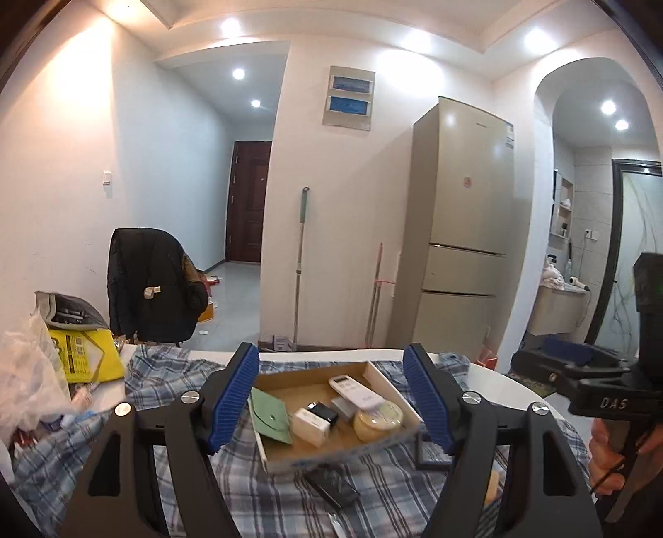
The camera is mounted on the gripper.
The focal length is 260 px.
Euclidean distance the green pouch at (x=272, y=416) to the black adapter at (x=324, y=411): 80 mm
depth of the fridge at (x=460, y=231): 1187 mm
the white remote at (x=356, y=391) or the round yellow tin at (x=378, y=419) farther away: the white remote
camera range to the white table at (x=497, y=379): 491 mm
